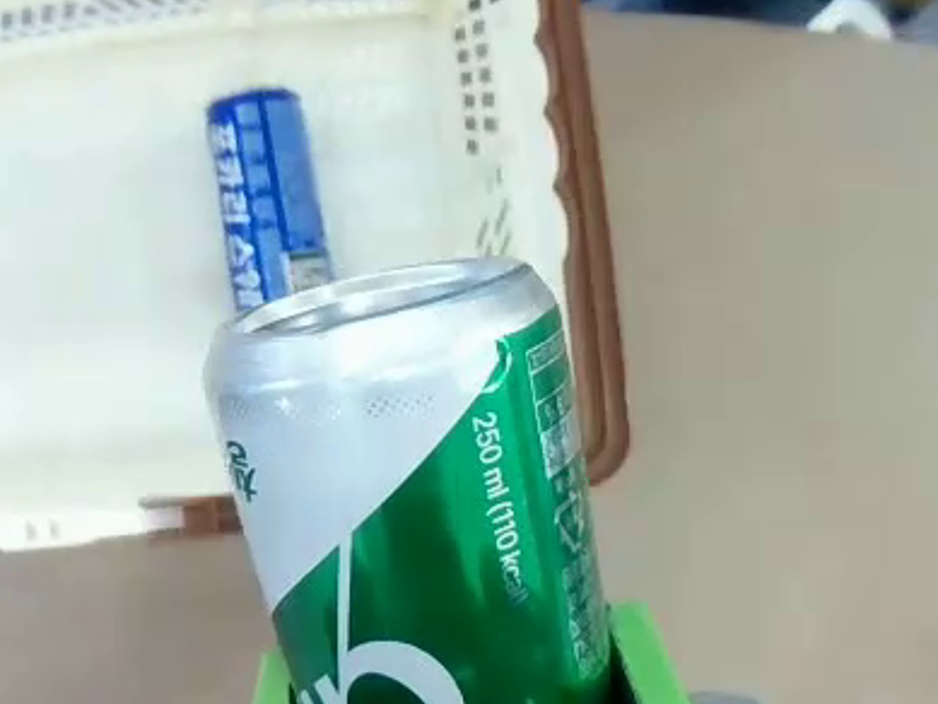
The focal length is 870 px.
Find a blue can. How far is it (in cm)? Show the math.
Position in the image: (268, 201)
Edges: (221, 206), (313, 189)
Apparent size = sqrt((313 - 221)**2 + (206 - 189)**2) = 94 px
Physical size ~ 4.7 cm
Depth = focal length * physical size / apparent size = 870 * 4.7 / 94 = 43.5 cm
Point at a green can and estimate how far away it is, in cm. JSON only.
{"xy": [432, 575], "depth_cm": 9.9}
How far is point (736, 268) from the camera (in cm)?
50.9
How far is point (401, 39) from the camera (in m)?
0.459
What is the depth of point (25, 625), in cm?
45.2
